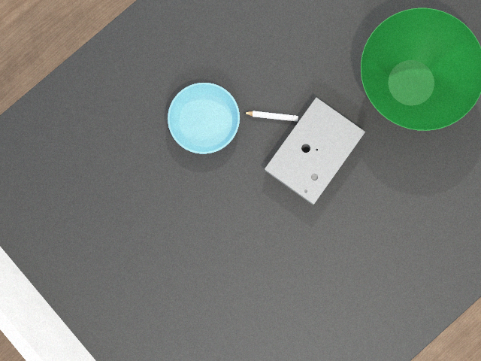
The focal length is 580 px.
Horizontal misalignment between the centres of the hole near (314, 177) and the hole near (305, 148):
0.06 m
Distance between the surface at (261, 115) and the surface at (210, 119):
0.10 m
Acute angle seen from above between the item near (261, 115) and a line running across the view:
7 deg
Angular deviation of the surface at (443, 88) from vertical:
40 deg
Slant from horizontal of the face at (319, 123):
0 deg
